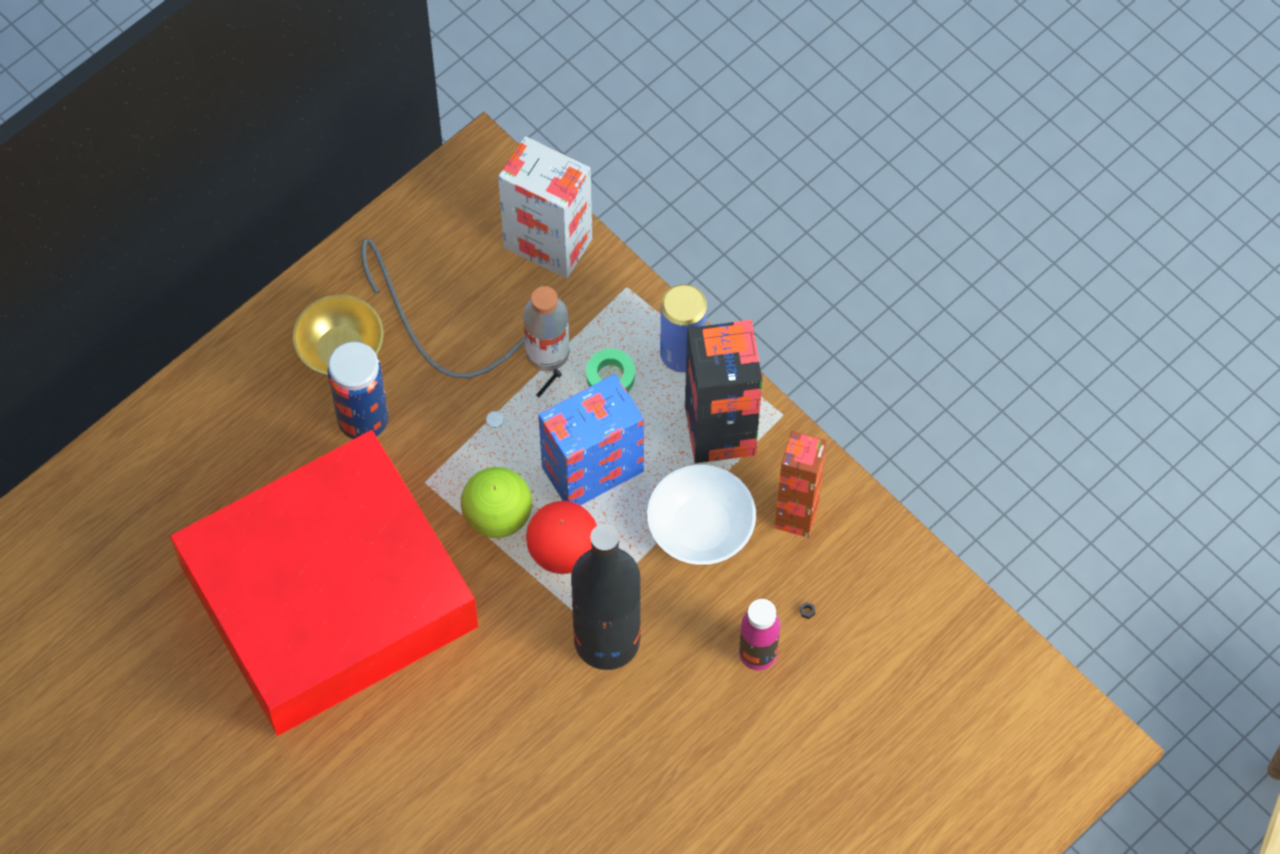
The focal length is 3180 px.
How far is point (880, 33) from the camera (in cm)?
482.3
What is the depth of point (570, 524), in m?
3.615
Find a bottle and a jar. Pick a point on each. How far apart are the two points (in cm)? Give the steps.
Bottle: pixel (606, 602), depth: about 344.7 cm
Jar: pixel (357, 390), depth: about 362.1 cm
Offset in the image plane: about 36.7 cm
Depth offset = 362.1 - 344.7 = 17.4 cm
Distance = sqrt(offset in the image plane^2 + depth offset^2) = sqrt(36.7^2 + 17.4^2) = 40.6 cm
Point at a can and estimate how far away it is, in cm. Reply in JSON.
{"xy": [676, 321], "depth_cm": 366.1}
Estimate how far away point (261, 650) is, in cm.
353.8
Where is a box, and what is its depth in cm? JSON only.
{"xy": [722, 391], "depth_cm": 356.0}
